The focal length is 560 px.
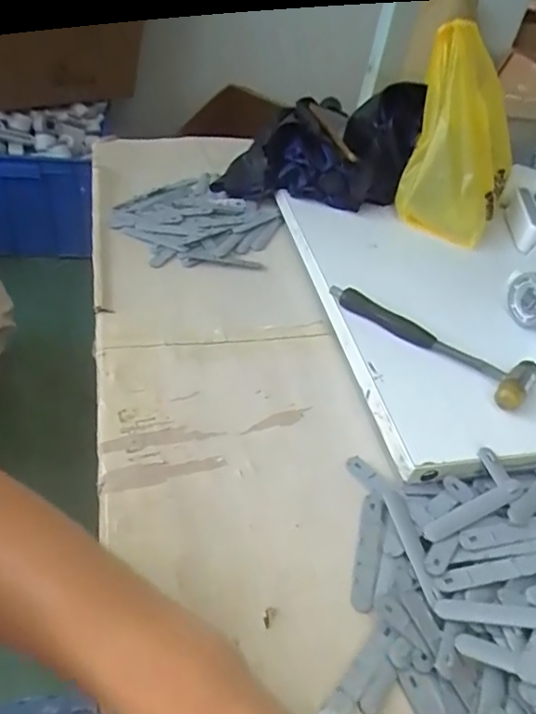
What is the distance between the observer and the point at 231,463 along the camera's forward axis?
1.550 feet

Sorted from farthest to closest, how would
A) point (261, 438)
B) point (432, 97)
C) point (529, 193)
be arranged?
point (529, 193), point (432, 97), point (261, 438)

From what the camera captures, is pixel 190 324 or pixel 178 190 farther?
pixel 178 190

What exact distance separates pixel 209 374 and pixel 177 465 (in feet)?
0.358

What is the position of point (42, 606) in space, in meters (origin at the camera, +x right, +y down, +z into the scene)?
(-0.095, 0.105, 0.234)

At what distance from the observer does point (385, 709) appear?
13.86 inches

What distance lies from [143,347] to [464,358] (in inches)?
12.28

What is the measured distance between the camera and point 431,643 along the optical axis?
374 mm

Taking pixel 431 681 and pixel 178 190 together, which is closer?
pixel 431 681

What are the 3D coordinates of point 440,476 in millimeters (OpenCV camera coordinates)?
(142, 98, 461)

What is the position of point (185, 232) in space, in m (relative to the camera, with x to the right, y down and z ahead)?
(-0.100, -0.151, 0.678)

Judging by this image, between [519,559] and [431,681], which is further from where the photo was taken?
[519,559]

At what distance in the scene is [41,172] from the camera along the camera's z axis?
1.453 m

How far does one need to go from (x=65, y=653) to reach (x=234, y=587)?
186 mm

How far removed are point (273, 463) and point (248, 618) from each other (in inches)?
5.22

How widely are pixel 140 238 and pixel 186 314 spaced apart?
0.170m

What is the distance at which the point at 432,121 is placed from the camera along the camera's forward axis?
63.6 centimetres

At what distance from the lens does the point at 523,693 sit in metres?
0.347

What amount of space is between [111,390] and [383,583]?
28.1 centimetres

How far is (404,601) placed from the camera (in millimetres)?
385

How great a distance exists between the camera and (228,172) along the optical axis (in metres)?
0.752

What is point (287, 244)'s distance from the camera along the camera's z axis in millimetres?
686

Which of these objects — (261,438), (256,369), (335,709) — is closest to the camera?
(335,709)
